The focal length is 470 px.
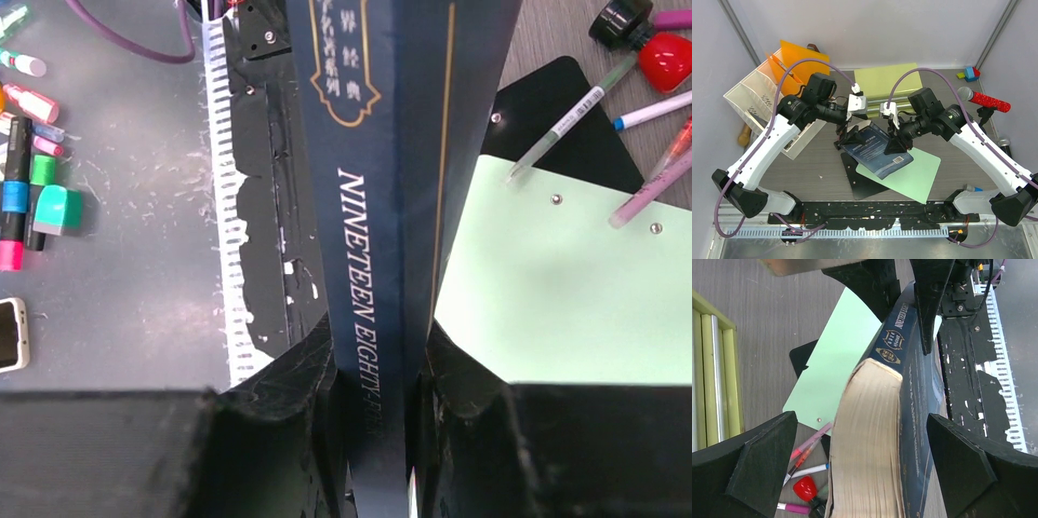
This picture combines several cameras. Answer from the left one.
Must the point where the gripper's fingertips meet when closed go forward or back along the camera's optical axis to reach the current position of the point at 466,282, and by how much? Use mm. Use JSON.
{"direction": "forward", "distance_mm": 222}

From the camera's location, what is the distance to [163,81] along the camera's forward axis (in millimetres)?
505

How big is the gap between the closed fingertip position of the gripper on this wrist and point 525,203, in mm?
247

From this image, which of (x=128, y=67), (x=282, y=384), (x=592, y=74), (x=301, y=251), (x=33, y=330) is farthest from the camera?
(x=33, y=330)

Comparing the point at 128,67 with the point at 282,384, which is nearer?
the point at 282,384

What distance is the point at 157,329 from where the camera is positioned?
49.2 cm

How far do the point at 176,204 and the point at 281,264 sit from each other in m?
0.14

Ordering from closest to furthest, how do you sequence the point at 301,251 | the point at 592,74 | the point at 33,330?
the point at 592,74
the point at 301,251
the point at 33,330

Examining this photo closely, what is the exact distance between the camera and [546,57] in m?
0.36

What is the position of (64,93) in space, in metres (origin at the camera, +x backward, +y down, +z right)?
(-0.556, -0.187, -0.315)

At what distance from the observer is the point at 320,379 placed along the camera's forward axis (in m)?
0.09

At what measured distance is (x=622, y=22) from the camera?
1.024ft

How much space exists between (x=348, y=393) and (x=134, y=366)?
0.47m

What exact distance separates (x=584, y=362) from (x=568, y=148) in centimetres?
16.5

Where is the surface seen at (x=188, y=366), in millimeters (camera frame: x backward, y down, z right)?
(-475, 106, -153)

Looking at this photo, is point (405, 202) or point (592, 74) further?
point (592, 74)

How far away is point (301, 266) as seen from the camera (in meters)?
0.44

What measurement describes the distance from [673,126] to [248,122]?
14.46 inches

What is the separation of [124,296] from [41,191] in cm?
15.6

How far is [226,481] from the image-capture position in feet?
0.12

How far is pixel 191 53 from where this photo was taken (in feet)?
1.62

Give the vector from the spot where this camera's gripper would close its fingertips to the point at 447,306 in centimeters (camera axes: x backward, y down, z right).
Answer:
(-22.9, 2.1, 7.2)

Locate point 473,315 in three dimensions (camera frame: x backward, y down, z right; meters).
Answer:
(-0.369, 0.046, 0.103)

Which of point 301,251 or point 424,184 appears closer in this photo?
point 424,184

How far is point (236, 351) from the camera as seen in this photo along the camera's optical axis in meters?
0.46

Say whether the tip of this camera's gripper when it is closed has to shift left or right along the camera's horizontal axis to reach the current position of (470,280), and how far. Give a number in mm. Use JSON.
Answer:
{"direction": "right", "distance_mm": 90}

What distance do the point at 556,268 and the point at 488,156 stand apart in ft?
0.34
